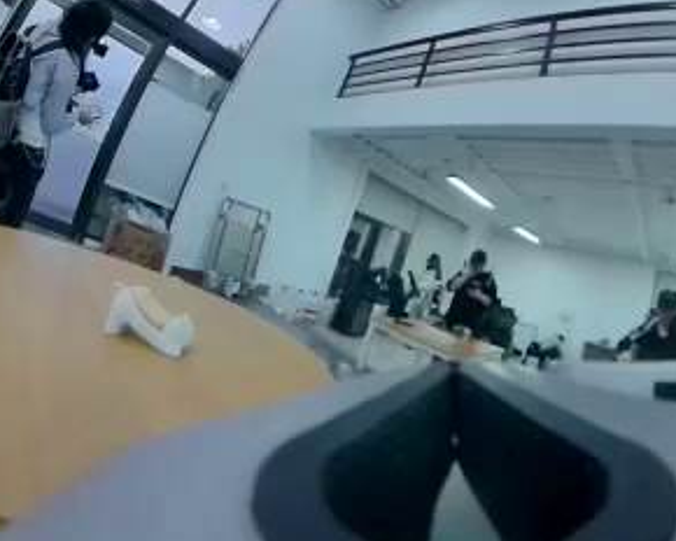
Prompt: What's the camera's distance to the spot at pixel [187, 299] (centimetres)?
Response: 124.1 centimetres

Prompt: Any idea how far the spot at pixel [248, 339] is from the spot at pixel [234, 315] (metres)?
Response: 0.242 metres

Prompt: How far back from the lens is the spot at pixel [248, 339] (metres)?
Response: 1.049 metres

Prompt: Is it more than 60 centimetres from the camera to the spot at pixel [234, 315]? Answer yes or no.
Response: yes

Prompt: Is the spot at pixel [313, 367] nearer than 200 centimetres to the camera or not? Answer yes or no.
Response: yes

